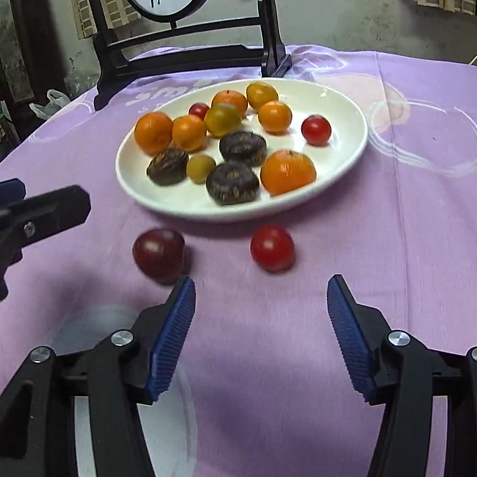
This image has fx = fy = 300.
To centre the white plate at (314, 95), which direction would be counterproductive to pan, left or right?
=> left
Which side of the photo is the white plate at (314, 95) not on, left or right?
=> left
